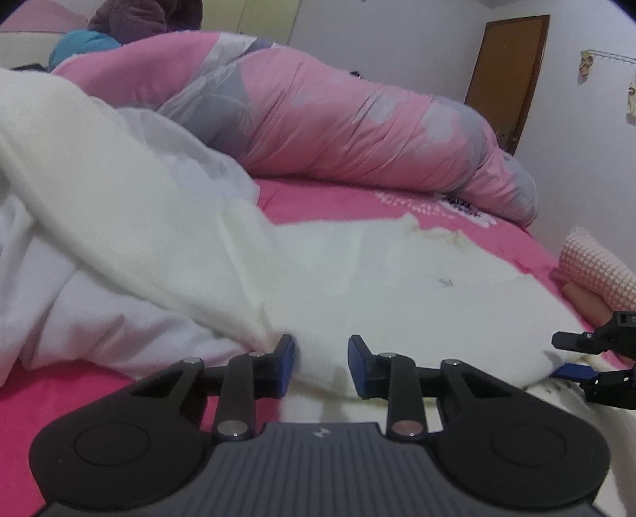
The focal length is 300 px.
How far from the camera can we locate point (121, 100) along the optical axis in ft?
1.038

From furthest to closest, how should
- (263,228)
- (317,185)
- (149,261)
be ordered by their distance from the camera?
(317,185), (263,228), (149,261)

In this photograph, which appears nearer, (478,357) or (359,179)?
(478,357)

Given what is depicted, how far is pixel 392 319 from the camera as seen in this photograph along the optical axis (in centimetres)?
24.4

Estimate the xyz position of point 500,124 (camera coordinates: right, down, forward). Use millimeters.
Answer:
(1301, -1080, 1672)

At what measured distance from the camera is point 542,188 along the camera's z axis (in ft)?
4.553

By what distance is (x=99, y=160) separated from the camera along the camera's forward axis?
6.91 inches

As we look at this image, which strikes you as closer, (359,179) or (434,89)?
(359,179)

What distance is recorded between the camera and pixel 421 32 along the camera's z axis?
1770mm

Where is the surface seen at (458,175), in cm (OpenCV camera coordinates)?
(35.2, -25.0, 67.5)

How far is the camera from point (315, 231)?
339mm

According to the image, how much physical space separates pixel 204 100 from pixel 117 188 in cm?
26.6

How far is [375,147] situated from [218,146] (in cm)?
28.7

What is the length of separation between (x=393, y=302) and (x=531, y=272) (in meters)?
0.438

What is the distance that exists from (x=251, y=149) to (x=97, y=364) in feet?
1.323

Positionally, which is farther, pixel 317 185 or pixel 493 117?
pixel 493 117

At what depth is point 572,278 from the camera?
0.455 metres

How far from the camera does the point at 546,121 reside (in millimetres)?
1298

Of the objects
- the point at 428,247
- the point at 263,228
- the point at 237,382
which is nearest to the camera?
the point at 237,382

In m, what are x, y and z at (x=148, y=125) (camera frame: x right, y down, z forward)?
(-0.202, -0.175, 0.276)

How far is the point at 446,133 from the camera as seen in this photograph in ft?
1.913

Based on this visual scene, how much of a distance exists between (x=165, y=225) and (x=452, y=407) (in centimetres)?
20.9

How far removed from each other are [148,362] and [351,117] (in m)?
0.491
